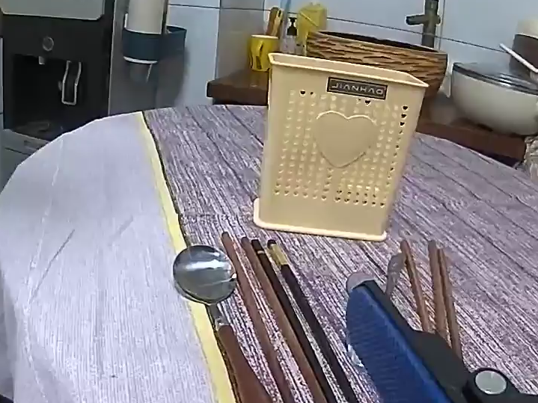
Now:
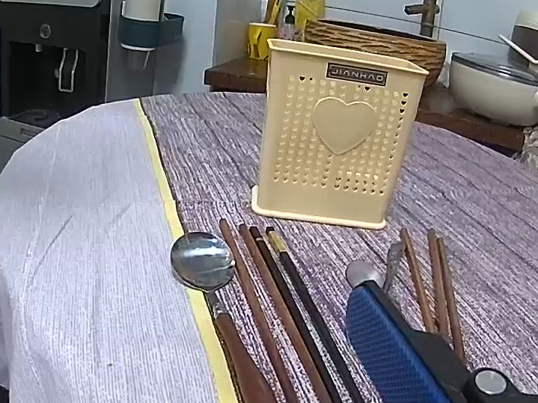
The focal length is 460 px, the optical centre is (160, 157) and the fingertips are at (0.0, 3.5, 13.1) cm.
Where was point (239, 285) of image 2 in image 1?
[240, 298]
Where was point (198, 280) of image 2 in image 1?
[200, 293]
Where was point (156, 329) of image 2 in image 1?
[158, 341]
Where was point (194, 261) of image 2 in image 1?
[196, 274]
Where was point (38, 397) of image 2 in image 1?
out of view
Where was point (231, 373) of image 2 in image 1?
[232, 384]
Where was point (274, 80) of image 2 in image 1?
[275, 95]
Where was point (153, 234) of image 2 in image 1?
[156, 247]
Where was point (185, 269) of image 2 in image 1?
[187, 282]
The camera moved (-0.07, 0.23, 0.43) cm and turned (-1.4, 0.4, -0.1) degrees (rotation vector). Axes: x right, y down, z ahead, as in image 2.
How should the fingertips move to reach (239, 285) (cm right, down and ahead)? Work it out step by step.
In image 1: (240, 298)
Lens distortion: small
Corrected for the turn = (240, 298) rotated by (1.4, -0.4, 0.1) degrees = (236, 286)
Disparity in x = 236 - 239 = -3 px, too small to triangulate
Depth: about 31.1 cm
Right of the camera: about 5.5 cm
Down from the camera: about 9.0 cm
Offset = (right, down, depth) - fingertips = (5.5, 9.0, 31.1) - (0.0, 3.5, 13.1) = (5.5, 5.5, 18.0) cm
Between the fingers? no
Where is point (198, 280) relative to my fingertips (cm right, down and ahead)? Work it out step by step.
In image 1: (200, 293)
Lens distortion: small
Corrected for the turn = (200, 293) rotated by (1.4, -0.4, 0.1) degrees = (196, 281)
Disparity in x = 196 - 198 = -2 px, too small to triangulate
Depth: about 30.2 cm
Right of the camera: about 2.6 cm
Down from the camera: about 8.3 cm
Offset = (right, down, depth) - fingertips = (2.6, 8.3, 30.2) - (0.0, 3.5, 13.1) = (2.6, 4.8, 17.1) cm
Between the fingers? no
